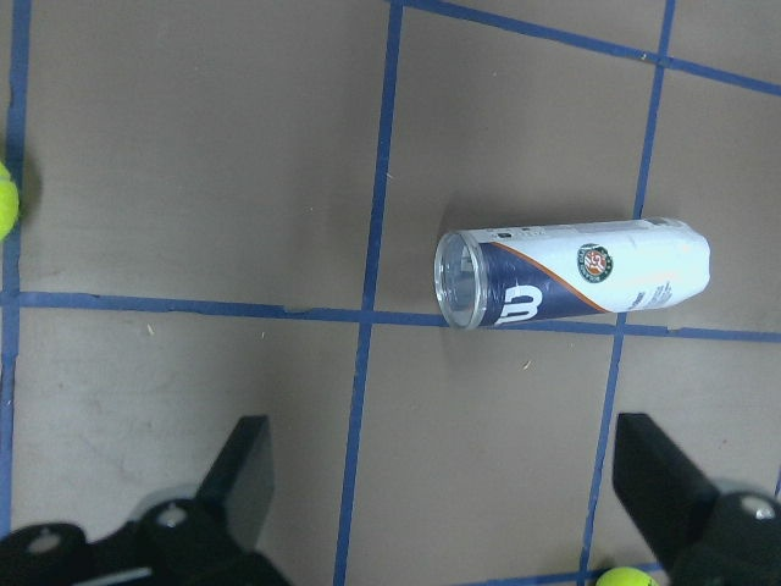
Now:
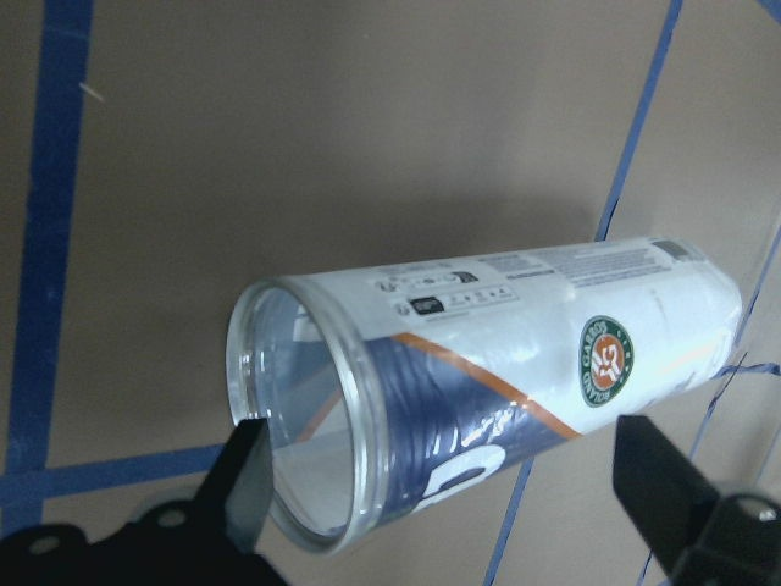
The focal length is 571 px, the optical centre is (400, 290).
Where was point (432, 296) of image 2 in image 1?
[507, 233]
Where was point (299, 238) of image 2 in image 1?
[461, 225]
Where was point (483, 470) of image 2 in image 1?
[532, 300]
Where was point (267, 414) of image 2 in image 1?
[449, 291]
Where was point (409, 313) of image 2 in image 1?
[496, 237]
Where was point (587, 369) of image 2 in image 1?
[582, 263]
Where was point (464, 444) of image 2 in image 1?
[520, 284]
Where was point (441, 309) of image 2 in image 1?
[510, 236]
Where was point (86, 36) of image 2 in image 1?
[389, 159]
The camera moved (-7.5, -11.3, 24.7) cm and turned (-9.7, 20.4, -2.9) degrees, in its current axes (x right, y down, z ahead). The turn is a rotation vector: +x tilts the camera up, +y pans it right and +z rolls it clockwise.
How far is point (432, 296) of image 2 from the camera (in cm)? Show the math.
In image 1: (507, 233)
Lens distortion: small
With the camera's turn undone = (507, 233) rotated by (9.7, -20.4, 2.9) degrees = (307, 133)
Shift in y = 133 − 296 = -163 px
Pixels from centre = 133 − 290 = -157 px
Depth = (focal length × move down − pixels from centre × move ahead) ÷ shift = (571 × (-11.3) − (-157) × 24.7) ÷ (-163) = (-6452.3 − (-3877.9)) ÷ (-163) = -2574.4 ÷ (-163) = 15.8 cm
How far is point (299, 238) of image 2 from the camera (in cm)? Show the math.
In image 1: (461, 225)
Lens distortion: small
With the camera's turn undone = (461, 225) rotated by (9.7, -20.4, 2.9) degrees = (259, 118)
Shift in y = 118 − 238 = -120 px
Pixels from centre = 118 − 290 = -172 px
Depth = (focal length × move down − pixels from centre × move ahead) ÷ shift = (571 × (-11.3) − (-172) × 24.7) ÷ (-120) = (-6452.3 − (-4248.4)) ÷ (-120) = -2203.9 ÷ (-120) = 18.4 cm
